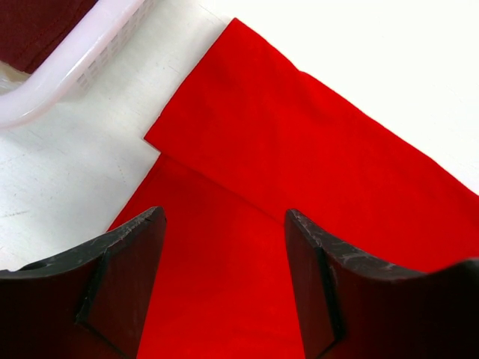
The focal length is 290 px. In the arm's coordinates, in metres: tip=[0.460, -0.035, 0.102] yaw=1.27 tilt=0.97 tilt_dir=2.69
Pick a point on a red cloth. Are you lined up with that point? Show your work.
Red cloth: at (257, 141)
Going straight down, the gripper lands at: (203, 210)
Gap right in the picture ≈ 0.042 m
Gap up in the picture ≈ 0.056 m
Picture right, in the arm's axes = (cos(yaw), sin(yaw)) = (cos(1.27), sin(1.27)) = (0.296, 0.955)
Picture up, in the arm's axes = (-sin(yaw), cos(yaw)) = (-0.955, 0.296)
Move = gap right × picture right + gap up × picture up = 0.042 × (0.296, 0.955) + 0.056 × (-0.955, 0.296) = (-0.041, 0.057) m
New position = tip + move = (0.460, -0.035) + (-0.041, 0.057) = (0.419, 0.022) m
Length of the move = √((-0.041)² + 0.057²) = 0.070 m
Lined up (within 0.02 m)? 0.070 ≥ 0.02, so no
